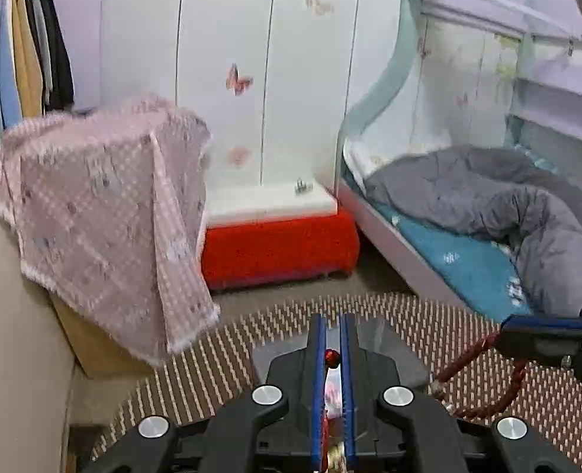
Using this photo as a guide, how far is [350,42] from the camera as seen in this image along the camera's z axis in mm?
1500

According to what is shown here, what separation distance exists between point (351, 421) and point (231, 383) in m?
0.32

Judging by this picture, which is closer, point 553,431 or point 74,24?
point 553,431

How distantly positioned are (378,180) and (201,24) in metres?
1.00

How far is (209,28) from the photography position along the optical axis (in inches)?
52.30

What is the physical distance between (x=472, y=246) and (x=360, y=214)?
54.9 cm

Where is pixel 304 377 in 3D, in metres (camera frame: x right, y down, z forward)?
(0.003, 0.035, 0.087)

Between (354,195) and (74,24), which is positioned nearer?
(74,24)

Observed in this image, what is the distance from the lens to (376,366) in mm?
89

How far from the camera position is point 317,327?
0.361 feet

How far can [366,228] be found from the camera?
1548 mm

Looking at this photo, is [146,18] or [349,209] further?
[349,209]

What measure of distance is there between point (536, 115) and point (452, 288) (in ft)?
4.68

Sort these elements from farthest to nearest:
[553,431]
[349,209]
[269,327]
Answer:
[349,209] → [269,327] → [553,431]

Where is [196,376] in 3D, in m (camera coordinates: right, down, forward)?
(-0.104, 0.149, 0.362)

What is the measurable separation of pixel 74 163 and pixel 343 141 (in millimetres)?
1228

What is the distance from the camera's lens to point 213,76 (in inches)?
56.59

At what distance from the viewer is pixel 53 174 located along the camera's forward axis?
2.566ft

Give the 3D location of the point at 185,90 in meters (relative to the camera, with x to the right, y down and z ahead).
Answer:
(-0.463, -0.614, 1.431)

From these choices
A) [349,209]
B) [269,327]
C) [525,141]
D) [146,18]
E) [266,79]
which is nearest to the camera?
[269,327]

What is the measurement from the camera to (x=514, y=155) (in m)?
1.53

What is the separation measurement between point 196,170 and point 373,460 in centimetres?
136.0

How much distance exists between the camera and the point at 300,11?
1382 millimetres
